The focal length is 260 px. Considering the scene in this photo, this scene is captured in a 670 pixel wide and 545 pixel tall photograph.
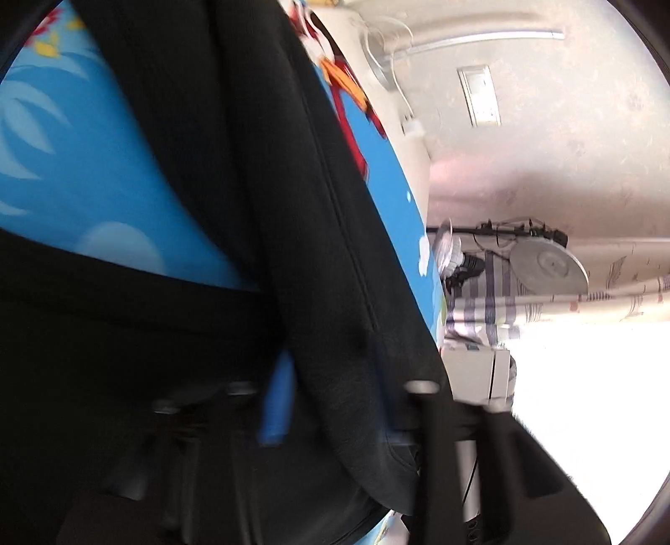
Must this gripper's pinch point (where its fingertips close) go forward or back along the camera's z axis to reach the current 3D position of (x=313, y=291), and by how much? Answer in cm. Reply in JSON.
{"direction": "back", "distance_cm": 2.2}

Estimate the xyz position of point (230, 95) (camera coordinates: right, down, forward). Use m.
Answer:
(-0.041, -0.072, 0.078)

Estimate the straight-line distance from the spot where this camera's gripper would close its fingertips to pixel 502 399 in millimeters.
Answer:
502

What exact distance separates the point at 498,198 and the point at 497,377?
55.6 cm

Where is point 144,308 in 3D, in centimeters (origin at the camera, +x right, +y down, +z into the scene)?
(-6.3, 1.1, 6.9)

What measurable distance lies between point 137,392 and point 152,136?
3.67 inches

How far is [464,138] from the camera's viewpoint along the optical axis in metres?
0.574

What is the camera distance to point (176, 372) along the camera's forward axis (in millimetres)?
75

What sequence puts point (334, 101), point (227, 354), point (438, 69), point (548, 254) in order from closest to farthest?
point (227, 354)
point (334, 101)
point (438, 69)
point (548, 254)

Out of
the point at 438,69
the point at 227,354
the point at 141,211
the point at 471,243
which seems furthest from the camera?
the point at 471,243

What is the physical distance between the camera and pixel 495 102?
44.7 centimetres

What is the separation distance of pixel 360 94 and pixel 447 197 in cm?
64.8

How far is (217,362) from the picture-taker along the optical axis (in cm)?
8.9

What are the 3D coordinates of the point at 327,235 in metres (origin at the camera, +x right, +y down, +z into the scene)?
(-0.003, -0.018, 0.110)

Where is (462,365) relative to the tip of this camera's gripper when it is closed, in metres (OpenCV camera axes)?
(0.290, 0.166, 0.381)

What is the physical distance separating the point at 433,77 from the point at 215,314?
68.2 cm

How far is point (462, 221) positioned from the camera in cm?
82.6

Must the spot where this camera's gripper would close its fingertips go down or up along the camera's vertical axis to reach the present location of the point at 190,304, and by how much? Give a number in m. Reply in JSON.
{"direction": "up", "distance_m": 0.025}

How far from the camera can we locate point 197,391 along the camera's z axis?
79 millimetres

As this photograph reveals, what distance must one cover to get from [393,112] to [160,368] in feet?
1.738

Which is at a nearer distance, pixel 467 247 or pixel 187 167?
pixel 187 167

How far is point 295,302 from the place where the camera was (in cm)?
10.7

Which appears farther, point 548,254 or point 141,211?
point 548,254

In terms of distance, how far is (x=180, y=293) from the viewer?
0.081 meters

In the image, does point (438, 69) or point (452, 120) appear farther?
point (452, 120)

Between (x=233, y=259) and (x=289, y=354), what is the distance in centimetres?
4.7

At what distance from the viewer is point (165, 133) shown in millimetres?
70
